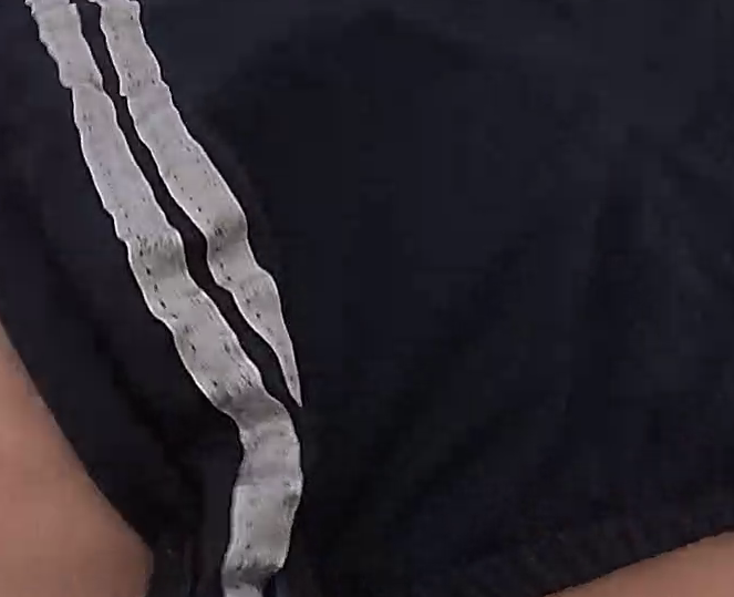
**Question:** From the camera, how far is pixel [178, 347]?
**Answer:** about 10.5 cm

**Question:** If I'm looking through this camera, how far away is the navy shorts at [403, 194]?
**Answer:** about 13.7 cm

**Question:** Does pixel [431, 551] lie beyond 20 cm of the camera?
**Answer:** no

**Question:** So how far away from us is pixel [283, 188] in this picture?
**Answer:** about 12.7 cm

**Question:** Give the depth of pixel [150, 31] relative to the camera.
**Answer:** about 13.2 cm

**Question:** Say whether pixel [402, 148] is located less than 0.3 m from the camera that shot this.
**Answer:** yes

